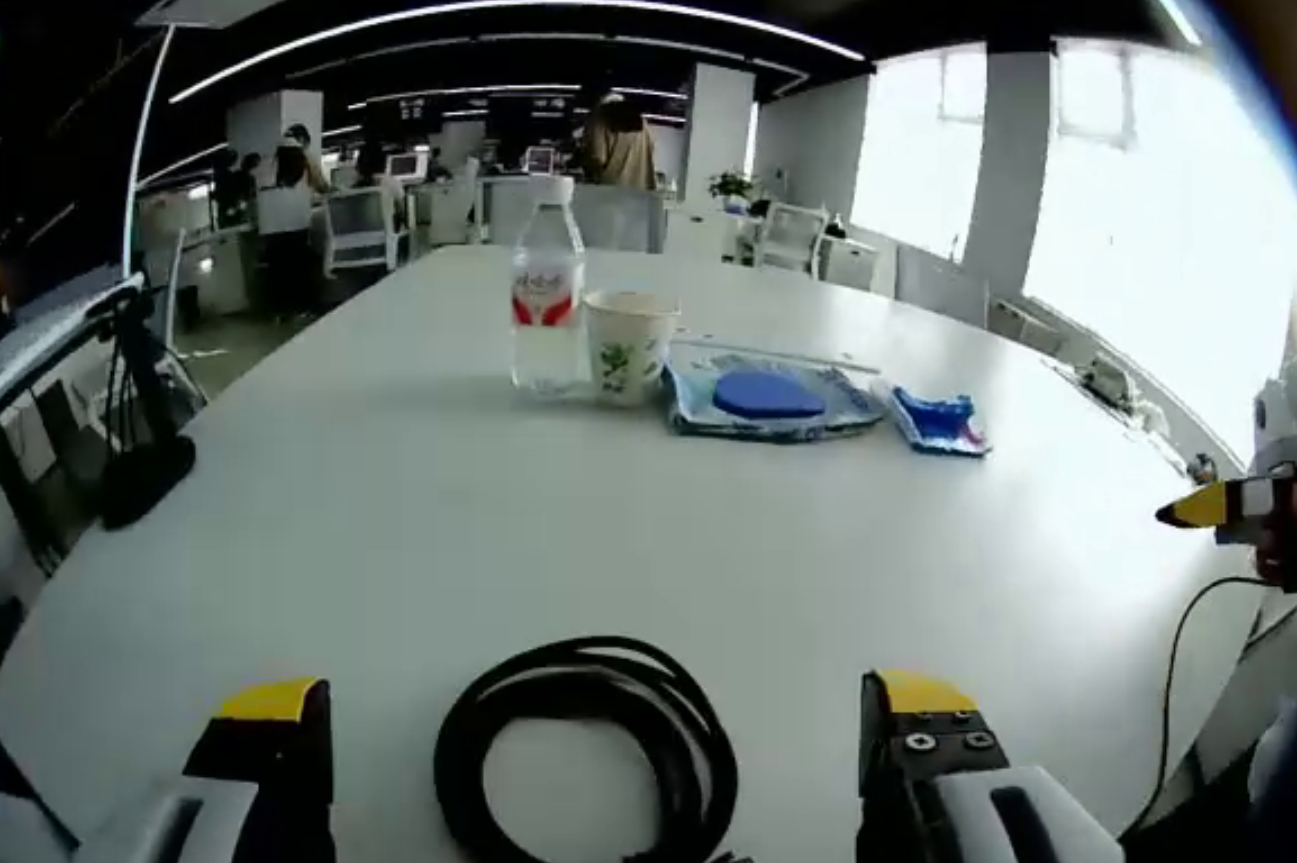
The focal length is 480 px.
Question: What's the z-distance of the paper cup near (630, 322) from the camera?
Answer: About 330mm.

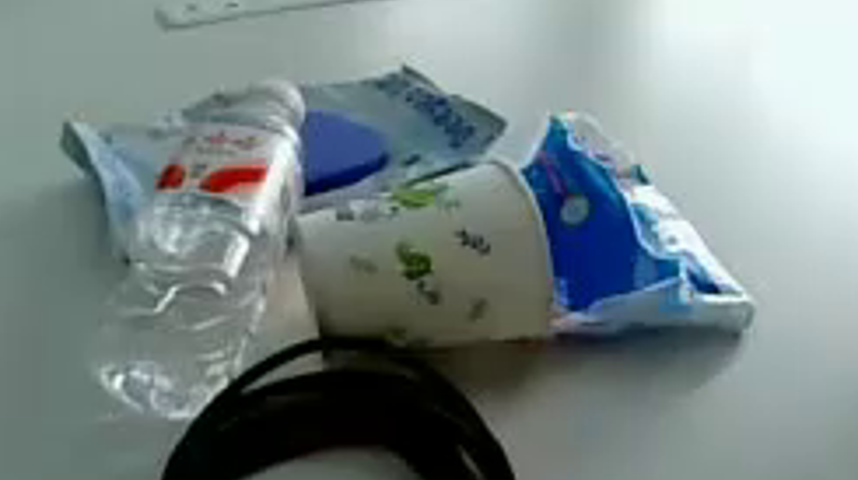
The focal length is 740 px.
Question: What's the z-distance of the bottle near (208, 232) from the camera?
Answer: About 257mm.

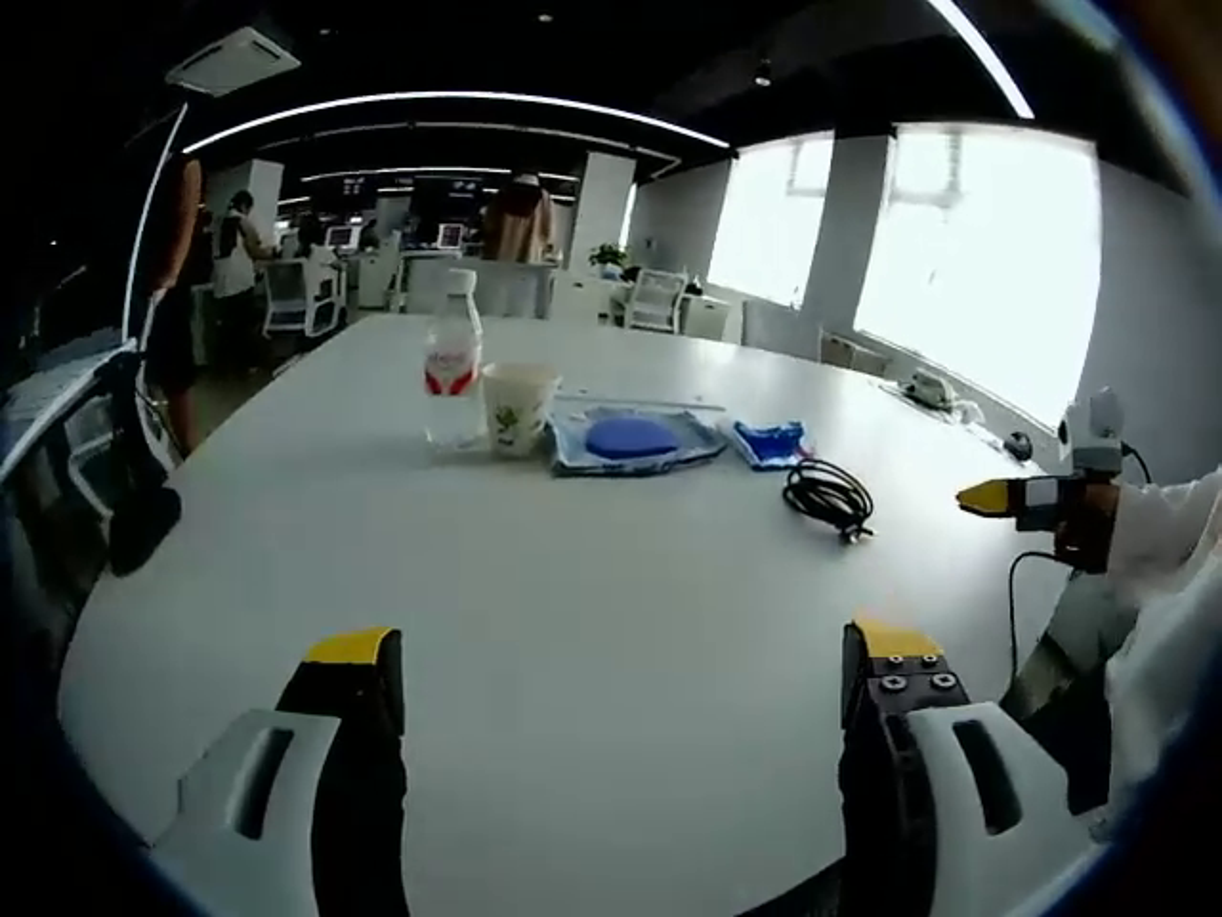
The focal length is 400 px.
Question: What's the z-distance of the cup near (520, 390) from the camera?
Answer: About 356mm.

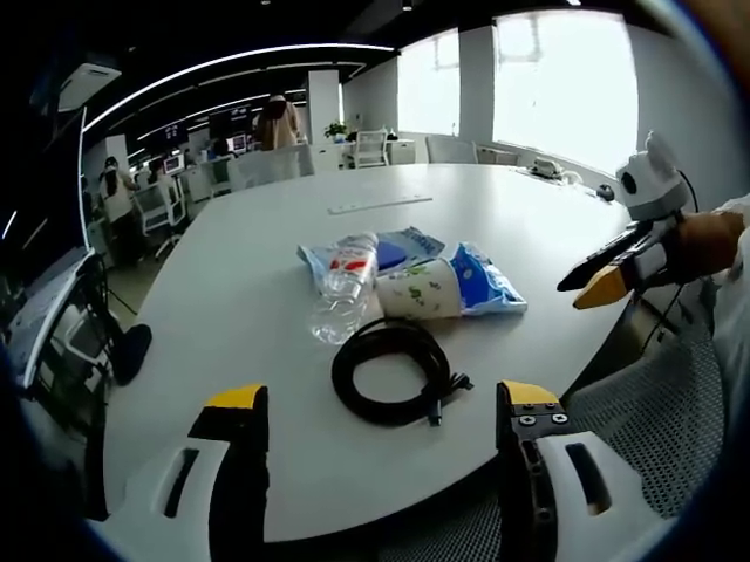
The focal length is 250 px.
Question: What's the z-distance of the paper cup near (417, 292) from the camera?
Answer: About 250mm.

